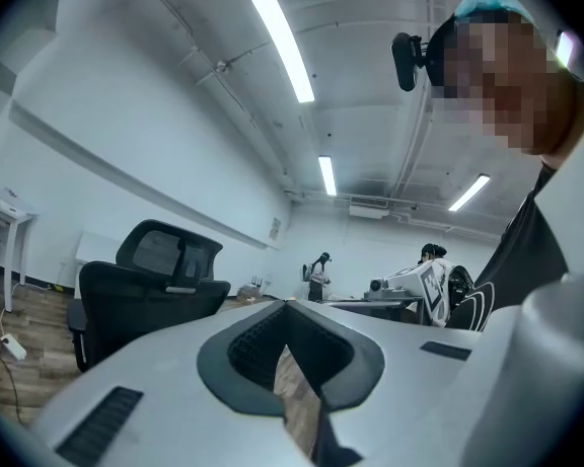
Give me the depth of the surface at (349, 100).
Its depth is about 165.5 cm.
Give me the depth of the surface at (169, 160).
Its depth is about 139.6 cm.
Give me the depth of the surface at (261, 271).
Its depth is about 393.0 cm.
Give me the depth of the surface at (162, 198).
Its depth is about 147.7 cm.
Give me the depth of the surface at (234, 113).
Its depth is about 189.9 cm.
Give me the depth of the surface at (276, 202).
Its depth is about 383.6 cm.
